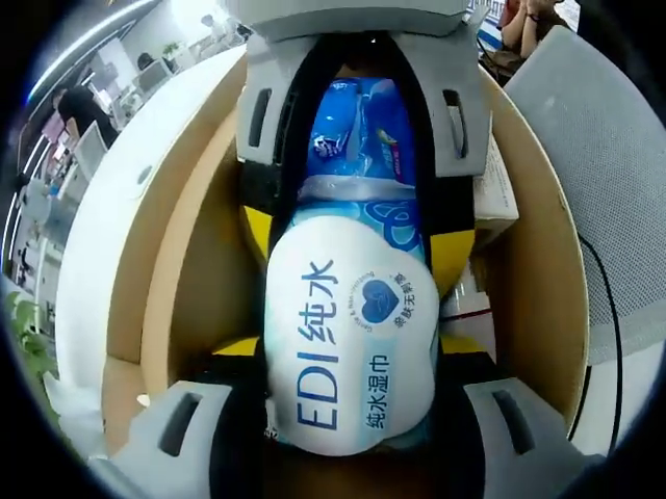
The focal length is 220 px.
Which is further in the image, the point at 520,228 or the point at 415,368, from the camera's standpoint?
the point at 520,228

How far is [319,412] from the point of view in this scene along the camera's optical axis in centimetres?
6.8

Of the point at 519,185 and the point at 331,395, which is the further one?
the point at 519,185

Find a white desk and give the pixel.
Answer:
(99, 228)

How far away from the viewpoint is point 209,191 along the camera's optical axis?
7.7 centimetres

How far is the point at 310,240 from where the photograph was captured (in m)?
0.091

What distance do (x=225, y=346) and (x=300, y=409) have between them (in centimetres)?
4.3

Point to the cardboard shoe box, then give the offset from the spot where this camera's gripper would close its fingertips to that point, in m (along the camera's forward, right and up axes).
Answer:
[188, 260], offset (-0.058, -0.054, 0.043)

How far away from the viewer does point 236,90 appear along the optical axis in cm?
18.3

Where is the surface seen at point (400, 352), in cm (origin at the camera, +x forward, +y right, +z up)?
(7.3, 2.2, -4.2)

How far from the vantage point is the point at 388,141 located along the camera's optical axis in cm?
13.4

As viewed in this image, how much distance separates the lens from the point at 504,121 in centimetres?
9.7

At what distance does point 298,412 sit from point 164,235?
0.640 ft

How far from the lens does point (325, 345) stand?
0.079 meters

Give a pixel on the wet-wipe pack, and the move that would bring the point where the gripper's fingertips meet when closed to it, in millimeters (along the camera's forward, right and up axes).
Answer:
(349,343), offset (-47, 5, 11)

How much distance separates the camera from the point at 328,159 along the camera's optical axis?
5.00 inches

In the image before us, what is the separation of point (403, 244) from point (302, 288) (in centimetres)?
4.7

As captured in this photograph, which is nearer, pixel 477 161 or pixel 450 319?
pixel 477 161

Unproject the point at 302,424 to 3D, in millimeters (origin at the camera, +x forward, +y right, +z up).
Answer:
(67, -17, -77)

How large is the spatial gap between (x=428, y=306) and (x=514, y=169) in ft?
0.318
